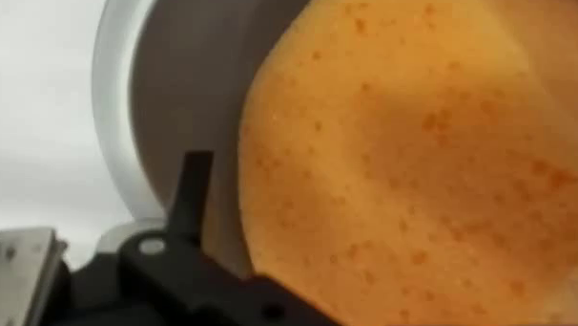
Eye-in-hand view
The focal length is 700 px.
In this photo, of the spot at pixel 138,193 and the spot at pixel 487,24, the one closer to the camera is the spot at pixel 487,24.
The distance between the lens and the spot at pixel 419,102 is 146 millimeters.
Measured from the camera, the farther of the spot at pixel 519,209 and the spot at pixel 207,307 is the spot at pixel 519,209.
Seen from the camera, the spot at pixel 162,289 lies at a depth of 105 millimeters.
